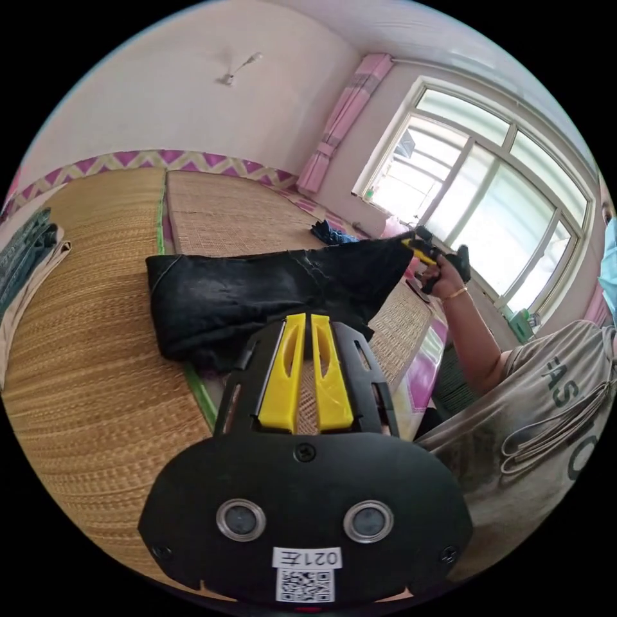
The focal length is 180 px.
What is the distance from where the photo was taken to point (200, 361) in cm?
20.8

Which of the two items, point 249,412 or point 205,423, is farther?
point 205,423

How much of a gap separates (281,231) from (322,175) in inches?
61.35

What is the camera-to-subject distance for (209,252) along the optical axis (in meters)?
0.39

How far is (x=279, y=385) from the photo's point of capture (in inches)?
2.91

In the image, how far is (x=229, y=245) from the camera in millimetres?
454

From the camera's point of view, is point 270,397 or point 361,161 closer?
point 270,397

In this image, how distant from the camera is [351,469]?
0.04 m

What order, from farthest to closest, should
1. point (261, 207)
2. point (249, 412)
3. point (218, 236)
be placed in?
point (261, 207) → point (218, 236) → point (249, 412)

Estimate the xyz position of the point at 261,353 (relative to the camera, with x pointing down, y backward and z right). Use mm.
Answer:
(20, -90, -25)

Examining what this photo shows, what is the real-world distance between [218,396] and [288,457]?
7.98 inches

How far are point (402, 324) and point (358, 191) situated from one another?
64.39 inches

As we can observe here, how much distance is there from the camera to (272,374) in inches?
3.11

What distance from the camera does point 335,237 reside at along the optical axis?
0.77 meters

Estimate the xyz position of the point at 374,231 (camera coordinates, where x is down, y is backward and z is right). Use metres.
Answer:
(-0.787, -1.556, 0.610)

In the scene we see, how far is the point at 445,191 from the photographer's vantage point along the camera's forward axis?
1096 millimetres

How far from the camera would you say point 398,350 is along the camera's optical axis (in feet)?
1.45

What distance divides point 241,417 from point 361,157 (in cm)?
215.7

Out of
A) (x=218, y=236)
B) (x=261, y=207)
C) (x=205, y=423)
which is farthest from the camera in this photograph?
(x=261, y=207)

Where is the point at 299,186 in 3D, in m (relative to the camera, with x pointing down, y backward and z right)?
(-1.541, -1.878, -0.128)

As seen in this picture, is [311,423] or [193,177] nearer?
[311,423]

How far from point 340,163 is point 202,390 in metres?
2.21

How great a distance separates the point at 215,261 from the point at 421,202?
5.959 ft
